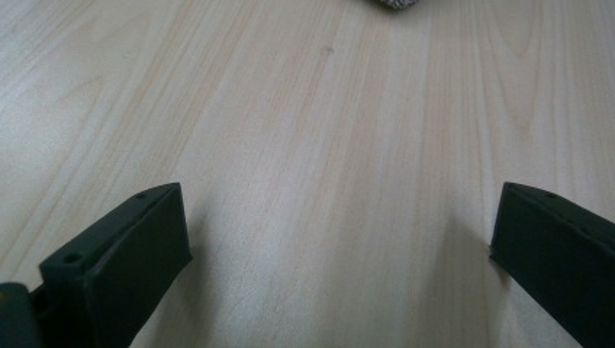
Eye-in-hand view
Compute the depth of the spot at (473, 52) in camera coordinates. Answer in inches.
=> Approx. 5.4 inches.
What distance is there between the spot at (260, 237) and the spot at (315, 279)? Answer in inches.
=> Approx. 0.8 inches.
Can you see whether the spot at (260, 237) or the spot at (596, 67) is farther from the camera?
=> The spot at (596, 67).
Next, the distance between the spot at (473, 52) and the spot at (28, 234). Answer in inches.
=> Approx. 7.1 inches.
